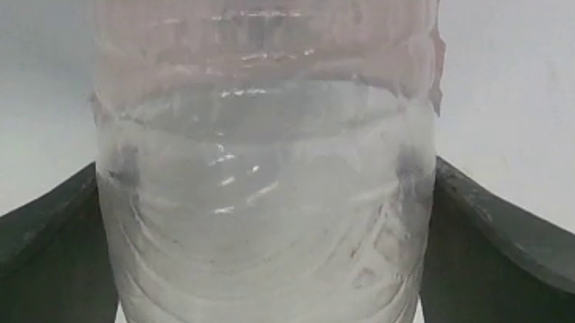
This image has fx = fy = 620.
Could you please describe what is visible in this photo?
A clear, ridged plastic object that looks like a bottle fills the middle of the view, with a pale pinkish area towards the top. Dark gripper fingers reach in from the lower left and lower right, on either side of it. The background is plain and pale.
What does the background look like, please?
Plain and pale, whitish-grey
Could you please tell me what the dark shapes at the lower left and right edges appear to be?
The gripper's fingers
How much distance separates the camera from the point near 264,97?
~4.0in.
